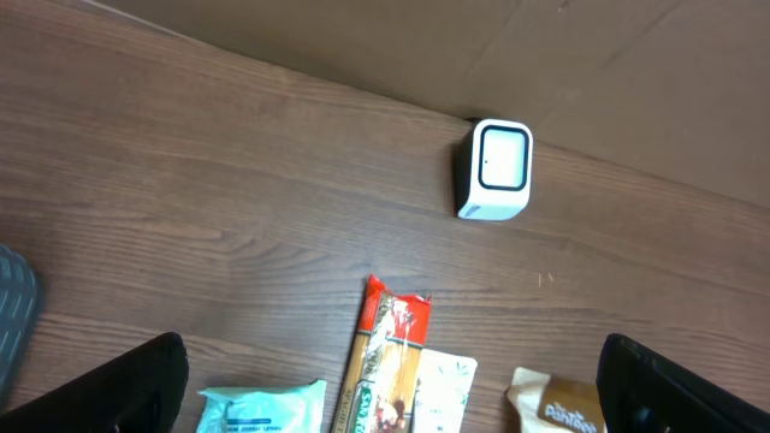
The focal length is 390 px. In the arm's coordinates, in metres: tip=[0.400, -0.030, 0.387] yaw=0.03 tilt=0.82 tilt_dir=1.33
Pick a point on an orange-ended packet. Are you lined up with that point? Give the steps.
Orange-ended packet: pixel (380, 378)
Where the gripper would land, going straight down: (289, 349)
Gap right in the image ≈ 0.101 m
Gap up in the image ≈ -0.030 m
Image right, in the arm's axes = (cos(yaw), sin(yaw)) = (cos(0.03), sin(0.03)) = (1.000, 0.030)
Image up, in the arm's axes = (-sin(yaw), cos(yaw)) = (-0.030, 1.000)
Move = gap right * image right + gap up * image up = 0.101 * (1.000, 0.030) + (-0.030) * (-0.030, 1.000) = (0.102, -0.027) m
New position = tip + move = (0.400, -0.030) + (0.102, -0.027) = (0.502, -0.057) m
Distance to move = sqrt(0.102^2 + (-0.027)^2) = 0.106 m
Lined up (within 0.02 m)? 0.106 >= 0.02, so no
